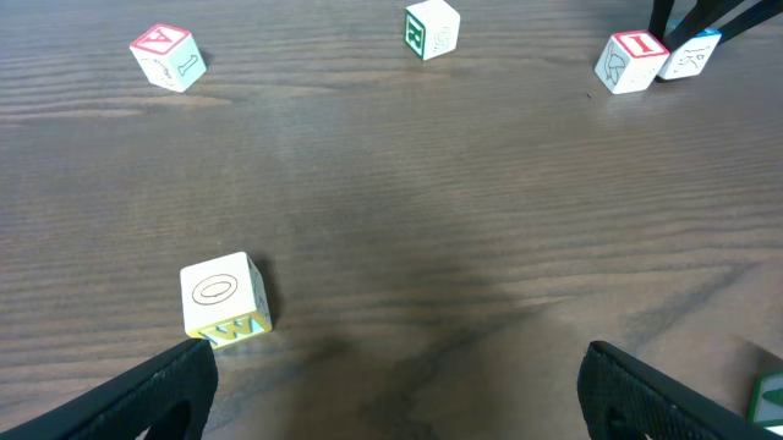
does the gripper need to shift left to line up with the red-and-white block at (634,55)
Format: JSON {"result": false}
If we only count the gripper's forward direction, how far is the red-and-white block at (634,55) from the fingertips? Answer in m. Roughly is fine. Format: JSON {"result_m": 0.22}
